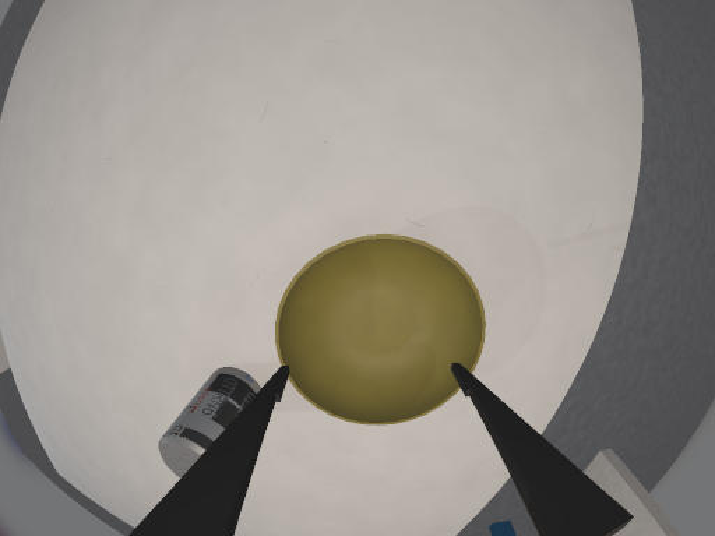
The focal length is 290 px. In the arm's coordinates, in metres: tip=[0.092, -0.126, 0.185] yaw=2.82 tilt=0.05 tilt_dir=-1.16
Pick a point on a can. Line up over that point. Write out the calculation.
Can: at (205, 418)
Going straight down, the gripper lands at: (367, 300)
Gap right in the picture ≈ -0.133 m
Gap up in the picture ≈ -0.080 m
Picture right, in the arm's axes = (cos(yaw), sin(yaw)) = (cos(2.82), sin(2.82)) = (-0.949, 0.316)
Picture up, in the arm's axes = (-sin(yaw), cos(yaw)) = (-0.316, -0.949)
Move = gap right × picture right + gap up × picture up = -0.133 × (-0.949, 0.316) + (-0.080) × (-0.316, -0.949) = (0.151, 0.034) m
Target = tip + move = (0.092, -0.126) + (0.151, 0.034) = (0.243, -0.092) m
Length of the move = √(0.151² + 0.034²) = 0.155 m
Lined up to begin with (within 0.02 m)? 0.155 ≥ 0.02, so no
